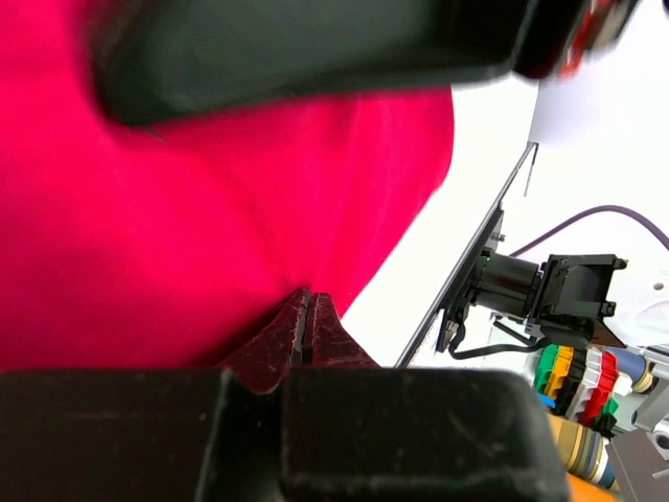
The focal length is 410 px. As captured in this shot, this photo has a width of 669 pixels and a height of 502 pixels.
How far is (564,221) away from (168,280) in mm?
713

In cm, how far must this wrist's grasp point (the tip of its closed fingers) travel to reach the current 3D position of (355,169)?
5.1

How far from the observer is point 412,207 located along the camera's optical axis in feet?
0.705

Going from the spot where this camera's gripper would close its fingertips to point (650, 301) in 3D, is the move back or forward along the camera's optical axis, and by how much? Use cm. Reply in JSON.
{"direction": "forward", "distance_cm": 19.1}

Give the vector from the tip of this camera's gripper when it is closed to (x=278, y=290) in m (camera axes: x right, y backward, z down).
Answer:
(-0.011, 0.010, -0.005)

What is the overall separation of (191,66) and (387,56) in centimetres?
3.9

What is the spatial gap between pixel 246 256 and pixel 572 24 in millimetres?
101

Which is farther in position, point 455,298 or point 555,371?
point 555,371

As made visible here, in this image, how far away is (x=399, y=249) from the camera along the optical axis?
0.242 metres

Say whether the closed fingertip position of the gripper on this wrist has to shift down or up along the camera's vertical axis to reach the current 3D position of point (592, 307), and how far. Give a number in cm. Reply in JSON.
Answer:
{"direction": "down", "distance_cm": 3.1}

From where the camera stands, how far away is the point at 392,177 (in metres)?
0.181

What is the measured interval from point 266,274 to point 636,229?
0.689 m

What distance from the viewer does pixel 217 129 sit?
108mm

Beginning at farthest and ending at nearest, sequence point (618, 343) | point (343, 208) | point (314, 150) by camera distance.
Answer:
point (618, 343)
point (343, 208)
point (314, 150)

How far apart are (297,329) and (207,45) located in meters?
0.068

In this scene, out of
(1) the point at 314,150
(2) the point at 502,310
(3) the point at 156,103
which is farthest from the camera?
(2) the point at 502,310

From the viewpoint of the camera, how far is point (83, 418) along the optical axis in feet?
0.106

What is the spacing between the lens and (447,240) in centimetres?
33.7

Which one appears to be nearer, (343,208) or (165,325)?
(165,325)

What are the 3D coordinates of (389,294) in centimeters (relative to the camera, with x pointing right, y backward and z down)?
(3.8, -24.8, 2.4)

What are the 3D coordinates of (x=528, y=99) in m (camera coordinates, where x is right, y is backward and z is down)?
(0.239, -0.481, -0.184)

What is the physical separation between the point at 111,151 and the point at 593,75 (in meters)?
0.637

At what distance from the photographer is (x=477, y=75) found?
85 mm

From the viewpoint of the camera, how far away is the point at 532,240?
0.723 m

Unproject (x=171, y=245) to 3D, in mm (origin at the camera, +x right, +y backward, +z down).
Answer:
(-41, -109, -3)

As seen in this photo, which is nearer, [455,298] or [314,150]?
[314,150]

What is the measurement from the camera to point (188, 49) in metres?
0.061
